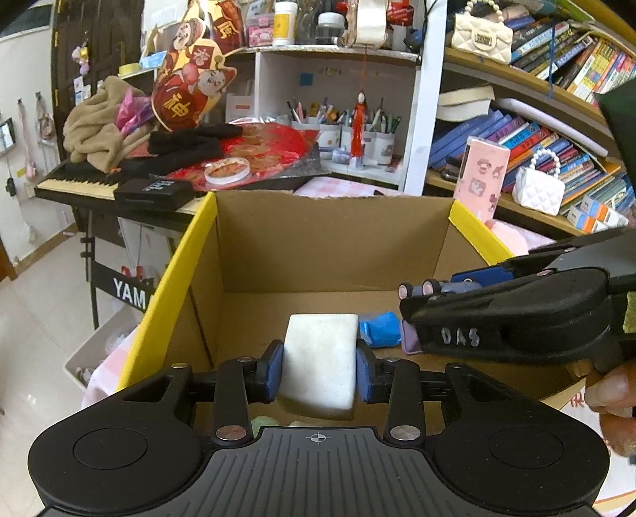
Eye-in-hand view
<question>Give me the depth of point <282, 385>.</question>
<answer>Roughly 13.1 centimeters from the viewpoint.</answer>
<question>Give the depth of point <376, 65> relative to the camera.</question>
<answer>Point <376, 65> sits about 70.0 centimeters away.</answer>
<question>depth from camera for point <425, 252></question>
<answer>Somewhere near 30.1 centimeters.</answer>
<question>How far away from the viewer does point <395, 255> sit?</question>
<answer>Its depth is about 30.0 centimeters.</answer>
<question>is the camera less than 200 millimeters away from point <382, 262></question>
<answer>no</answer>
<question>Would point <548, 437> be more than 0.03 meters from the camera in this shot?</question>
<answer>yes</answer>
